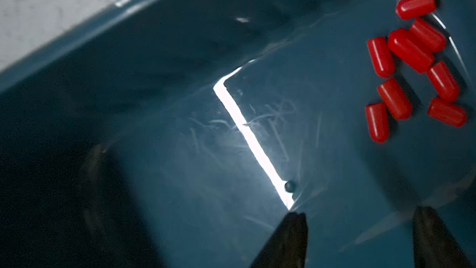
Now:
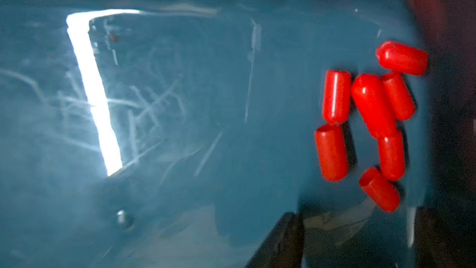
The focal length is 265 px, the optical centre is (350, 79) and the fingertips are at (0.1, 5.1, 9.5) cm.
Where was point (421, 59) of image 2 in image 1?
out of view
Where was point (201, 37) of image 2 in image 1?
[287, 59]
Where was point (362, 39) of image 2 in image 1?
[384, 7]
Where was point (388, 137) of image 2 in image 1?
[432, 68]
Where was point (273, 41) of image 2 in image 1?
[327, 41]
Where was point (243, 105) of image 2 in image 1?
[326, 90]
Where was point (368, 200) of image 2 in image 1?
[440, 123]
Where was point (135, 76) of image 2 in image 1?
[265, 98]
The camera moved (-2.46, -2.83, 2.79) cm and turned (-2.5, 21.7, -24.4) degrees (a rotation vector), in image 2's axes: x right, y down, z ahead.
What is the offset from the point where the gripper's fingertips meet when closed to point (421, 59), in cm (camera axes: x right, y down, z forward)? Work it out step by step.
Same point in image 1: out of view, so can't triangulate
Depth ≈ 10.4 cm
Right of the camera = (x - centre x) × depth / focal length = (421 - 350) × 10.4 / 265 = 2.8 cm
Down from the camera = (y - centre y) × depth / focal length = (59 - 79) × 10.4 / 265 = -0.8 cm
Offset = (right, down, depth) - fingertips = (2.8, -0.8, 10.4) - (0.1, 5.1, 9.5) = (2.7, -5.9, 0.9) cm
Between the fingers? no
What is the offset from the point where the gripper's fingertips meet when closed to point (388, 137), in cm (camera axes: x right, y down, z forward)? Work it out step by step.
Same point in image 1: (432, 68)
Lens distortion: small
Without the rotation = (432, 68) rotated by (2.5, -21.7, 24.4) degrees = (332, 70)
Disparity in y = 70 - 137 = -67 px
Pixels from centre = 70 - 79 = -9 px
Depth = (focal length × move down - pixels from centre × move ahead) / disparity = (265 × (-2.83) - (-9) × 2.79) / (-67) = (-749.95 - (-25.11)) / (-67) = -724.84 / (-67) = 10.8 cm
Right of the camera ≈ 1.5 cm
Down from the camera ≈ 2.2 cm
Offset = (right, down, depth) - fingertips = (1.5, 2.2, 10.8) - (0.1, 5.1, 9.5) = (1.4, -2.9, 1.3) cm
Between the fingers? no
